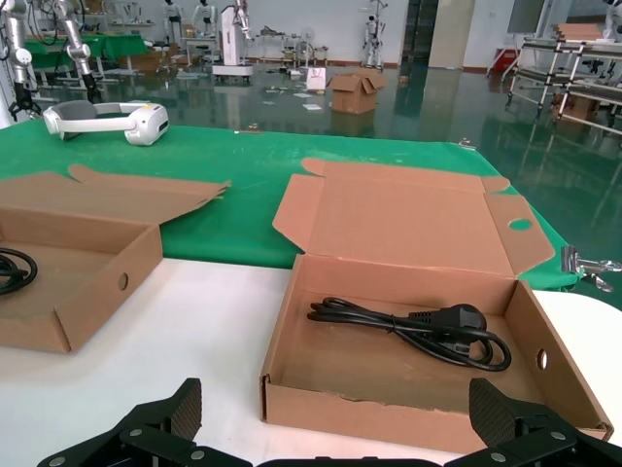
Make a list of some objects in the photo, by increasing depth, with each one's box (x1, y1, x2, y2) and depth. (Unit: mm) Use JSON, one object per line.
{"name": "coiled black power cable", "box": [307, 298, 511, 372], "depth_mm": 348}
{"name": "coiled black power cable", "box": [0, 248, 38, 296], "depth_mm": 425}
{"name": "open brown cardboard box", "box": [260, 160, 612, 452], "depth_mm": 444}
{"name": "open brown cardboard box", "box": [0, 165, 227, 352], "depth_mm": 499}
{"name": "metal clamp", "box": [562, 246, 622, 293], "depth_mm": 504}
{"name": "white VR headset", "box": [43, 100, 169, 146], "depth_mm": 816}
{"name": "closed brown cardboard box", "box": [328, 68, 386, 114], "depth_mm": 3562}

